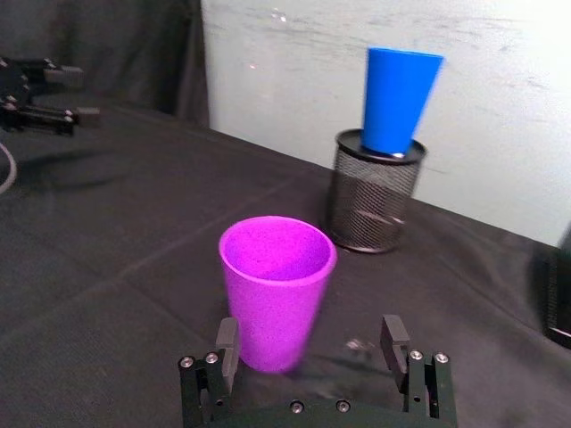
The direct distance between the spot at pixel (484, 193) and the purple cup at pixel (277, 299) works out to 611 mm.
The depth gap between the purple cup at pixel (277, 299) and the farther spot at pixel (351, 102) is 572 mm.
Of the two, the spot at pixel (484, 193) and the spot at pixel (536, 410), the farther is the spot at pixel (484, 193).
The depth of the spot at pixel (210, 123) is 1039 mm.
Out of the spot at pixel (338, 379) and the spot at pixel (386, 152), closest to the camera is the spot at pixel (338, 379).
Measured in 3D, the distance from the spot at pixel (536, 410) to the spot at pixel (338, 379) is 118 mm.
